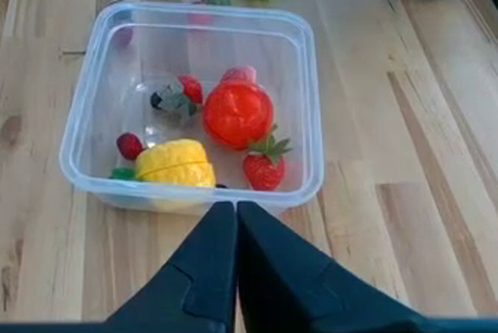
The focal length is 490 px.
Q: Which of the strawberry located at (263, 169) or the tupperware would a right-to-left scan of the image pass over first? Format: JSON
A: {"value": "the strawberry"}
Q: If a crop box centered on the tupperware were slid until it was centered on the red tomato located at (237, 112), would it slide right or left? Format: JSON
A: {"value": "right"}
Q: Which would use up more space in a suitcase: the red tomato located at (237, 112) or the tupperware? Format: JSON
A: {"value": "the tupperware"}
Q: Is the arm less likely to bump nearby things while moving the red tomato located at (237, 112) than while moving the tupperware? Format: JSON
A: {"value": "yes"}
